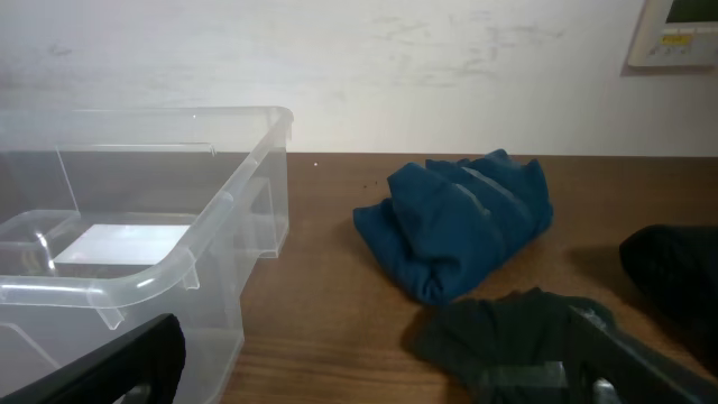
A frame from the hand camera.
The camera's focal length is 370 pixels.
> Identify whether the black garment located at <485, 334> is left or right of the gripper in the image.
right
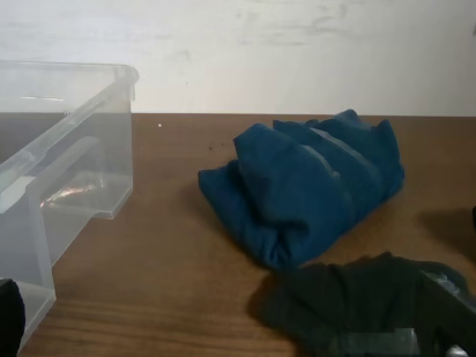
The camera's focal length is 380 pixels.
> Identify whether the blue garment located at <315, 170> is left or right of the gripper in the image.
right
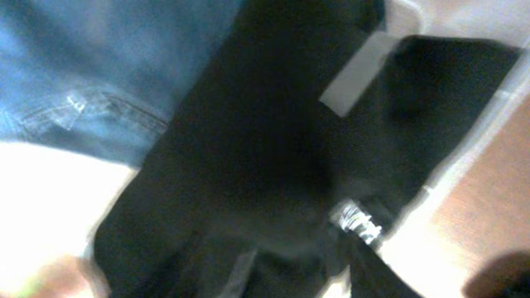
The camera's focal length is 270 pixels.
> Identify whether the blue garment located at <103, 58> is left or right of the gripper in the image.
left
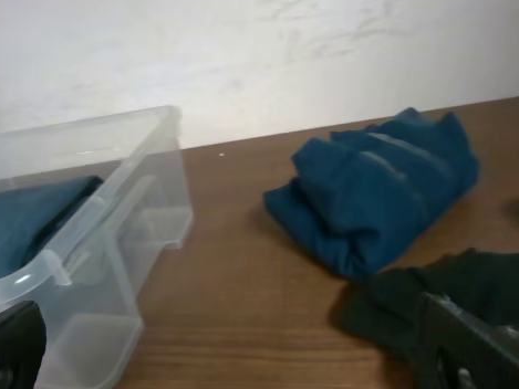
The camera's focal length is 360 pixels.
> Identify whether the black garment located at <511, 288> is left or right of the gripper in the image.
right
